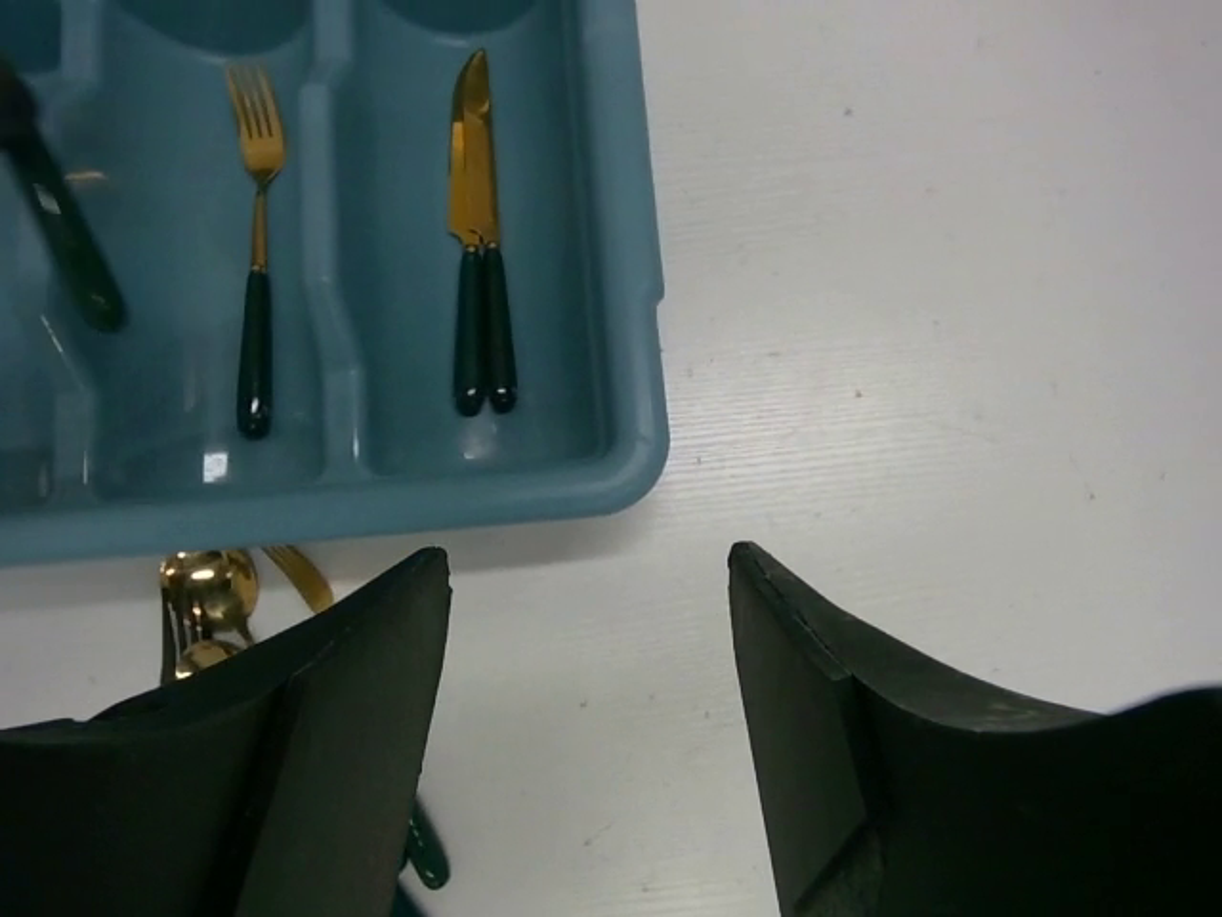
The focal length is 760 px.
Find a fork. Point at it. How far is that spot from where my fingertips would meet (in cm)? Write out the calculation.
Where the fingertips would meet: pixel (588, 561), depth ≈ 14.9 cm
Fork: pixel (260, 132), depth ≈ 38.4 cm
Ahead = object depth − fingertip depth = 38.4 − 14.9 = 23.5 cm
Right of the fingertips ≈ -17.7 cm
Down from the fingertips ≈ -18.9 cm
Distance = √(ahead² + right² + down²) = √(23.5² + (-17.7)² + (-18.9)²) = 35.0 cm
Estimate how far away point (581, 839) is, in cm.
35.1
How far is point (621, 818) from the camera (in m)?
0.352
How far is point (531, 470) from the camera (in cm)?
28.5
